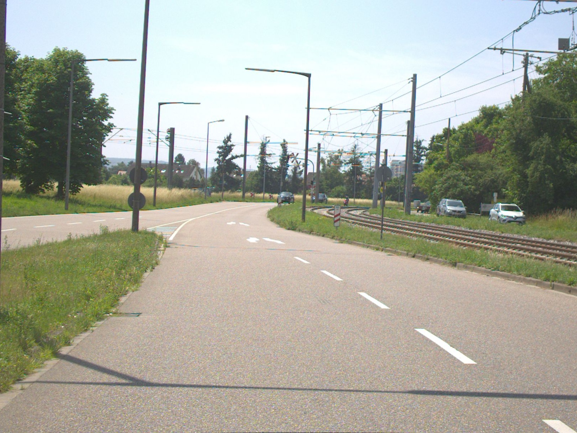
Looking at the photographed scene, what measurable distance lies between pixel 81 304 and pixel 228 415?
695cm

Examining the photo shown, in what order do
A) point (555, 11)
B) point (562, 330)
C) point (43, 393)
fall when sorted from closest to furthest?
point (43, 393) < point (562, 330) < point (555, 11)

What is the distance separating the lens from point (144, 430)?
7.88 m

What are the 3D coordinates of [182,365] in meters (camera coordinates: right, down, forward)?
(-0.95, 1.32, 11.06)

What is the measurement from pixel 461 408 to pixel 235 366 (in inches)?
109

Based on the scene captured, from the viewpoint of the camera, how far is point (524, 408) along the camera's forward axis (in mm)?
9012

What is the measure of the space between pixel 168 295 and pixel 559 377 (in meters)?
9.13

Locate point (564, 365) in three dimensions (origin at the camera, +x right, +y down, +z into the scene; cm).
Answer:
(256, 138, 1148)

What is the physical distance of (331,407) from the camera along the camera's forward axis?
8928mm

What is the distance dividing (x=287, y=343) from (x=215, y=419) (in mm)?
4513

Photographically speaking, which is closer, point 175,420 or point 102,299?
point 175,420

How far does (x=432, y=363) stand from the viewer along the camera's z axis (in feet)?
37.6

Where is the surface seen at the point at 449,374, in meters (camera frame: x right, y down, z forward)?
(1.41, 1.37, 10.82)

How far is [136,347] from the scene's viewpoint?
40.6 feet

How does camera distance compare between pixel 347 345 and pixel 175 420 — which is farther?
pixel 347 345

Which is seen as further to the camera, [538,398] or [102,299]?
[102,299]

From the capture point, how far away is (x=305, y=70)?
2784 inches

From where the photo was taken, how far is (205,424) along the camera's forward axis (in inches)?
327

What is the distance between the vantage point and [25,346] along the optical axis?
1053 centimetres

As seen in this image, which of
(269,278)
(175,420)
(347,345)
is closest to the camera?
(175,420)

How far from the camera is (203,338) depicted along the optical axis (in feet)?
43.7

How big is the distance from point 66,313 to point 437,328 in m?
4.37

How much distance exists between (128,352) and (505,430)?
4736 millimetres
